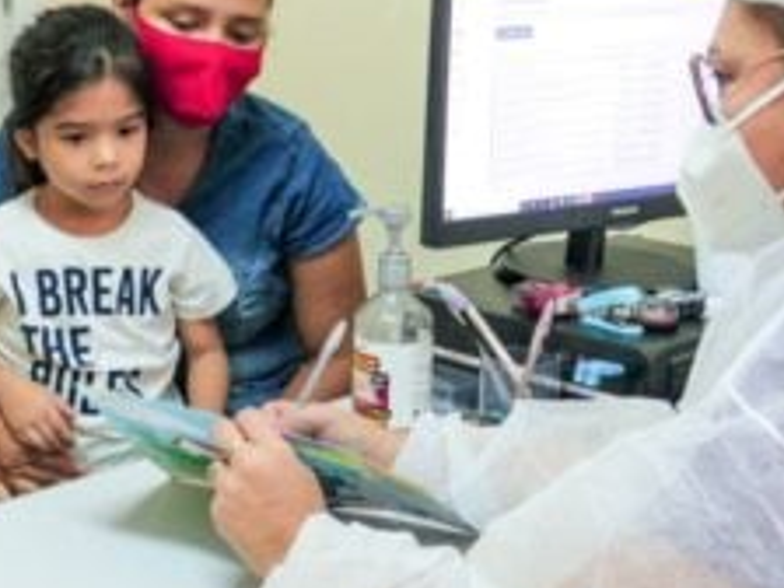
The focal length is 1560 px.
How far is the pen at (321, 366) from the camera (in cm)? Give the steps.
Edges: (346, 318), (299, 403)
Real size parallel to the image plane ≈ 10.3 cm
Size in pixels = √((346 − 299)² + (403 − 318)²) = 97 px
Distance = focal length × real size ÷ size in pixels = 1560 × 10.3 ÷ 97 = 165.6 cm
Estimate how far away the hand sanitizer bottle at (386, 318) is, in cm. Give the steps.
Edges: (395, 209), (390, 426)
Real size parallel to the image plane ≈ 20.1 cm
Size in pixels = √((395 − 390)² + (426 − 209)²) = 217 px
Distance = focal length × real size ÷ size in pixels = 1560 × 20.1 ÷ 217 = 144.5 cm
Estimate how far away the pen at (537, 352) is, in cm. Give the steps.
Edges: (552, 297), (521, 396)
Real size parallel to the image plane ≈ 10.7 cm
Size in pixels = √((552 − 521)² + (396 − 297)²) = 104 px
Distance = focal length × real size ÷ size in pixels = 1560 × 10.7 ÷ 104 = 160.5 cm
